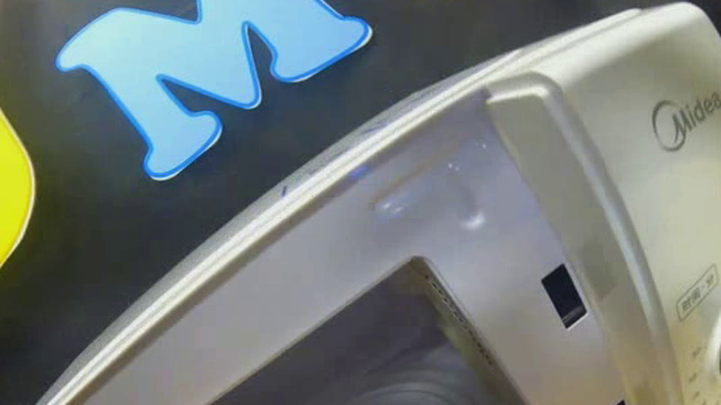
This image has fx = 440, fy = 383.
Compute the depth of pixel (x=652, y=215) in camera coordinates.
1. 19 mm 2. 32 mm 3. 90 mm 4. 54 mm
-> 3
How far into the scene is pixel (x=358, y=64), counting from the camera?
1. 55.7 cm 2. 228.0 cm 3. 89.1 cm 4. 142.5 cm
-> 1
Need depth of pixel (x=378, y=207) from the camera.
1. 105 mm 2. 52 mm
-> 1
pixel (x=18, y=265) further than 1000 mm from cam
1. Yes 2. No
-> 2
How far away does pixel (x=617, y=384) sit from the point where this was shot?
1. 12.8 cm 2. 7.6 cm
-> 1
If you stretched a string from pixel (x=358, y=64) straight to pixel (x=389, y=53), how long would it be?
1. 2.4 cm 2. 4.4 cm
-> 2
